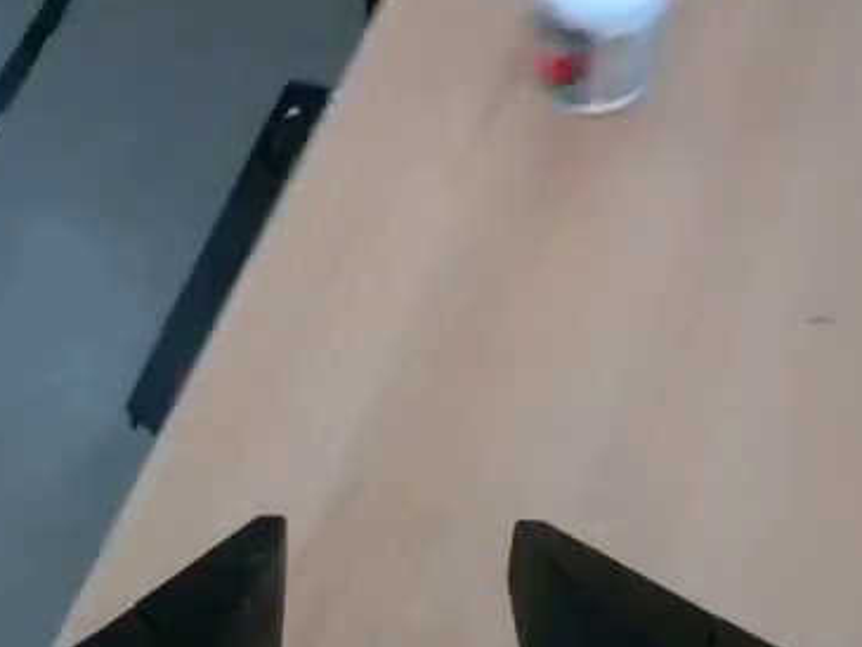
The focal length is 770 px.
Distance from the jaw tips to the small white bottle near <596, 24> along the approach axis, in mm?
The small white bottle near <596, 24>: 133 millimeters.
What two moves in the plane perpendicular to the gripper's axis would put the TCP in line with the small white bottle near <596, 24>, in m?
It's 0.061 meters right and 0.087 meters up.
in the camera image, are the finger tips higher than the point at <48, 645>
Yes.
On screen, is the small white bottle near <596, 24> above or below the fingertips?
The small white bottle near <596, 24> appears above the fingertips in the picture.
